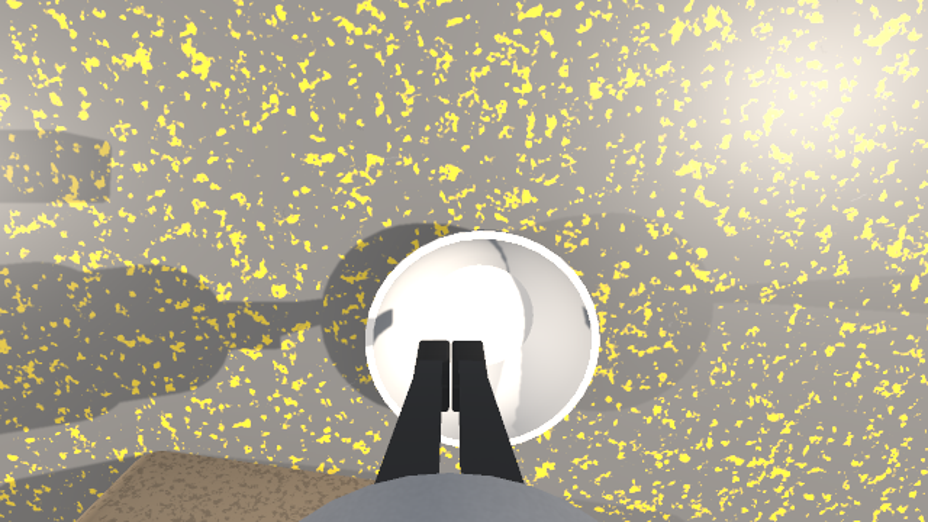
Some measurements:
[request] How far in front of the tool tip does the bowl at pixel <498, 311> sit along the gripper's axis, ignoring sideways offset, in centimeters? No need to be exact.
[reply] Around 6 cm.
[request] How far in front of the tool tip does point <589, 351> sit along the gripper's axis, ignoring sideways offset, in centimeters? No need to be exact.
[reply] Around 3 cm.
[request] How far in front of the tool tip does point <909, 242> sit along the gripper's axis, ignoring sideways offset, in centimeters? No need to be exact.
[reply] Around 6 cm.
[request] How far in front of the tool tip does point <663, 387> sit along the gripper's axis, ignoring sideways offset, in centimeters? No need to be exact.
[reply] Around 7 cm.
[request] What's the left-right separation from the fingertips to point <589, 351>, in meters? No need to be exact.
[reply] 0.05 m to the right.
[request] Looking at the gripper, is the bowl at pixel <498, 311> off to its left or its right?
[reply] Right.
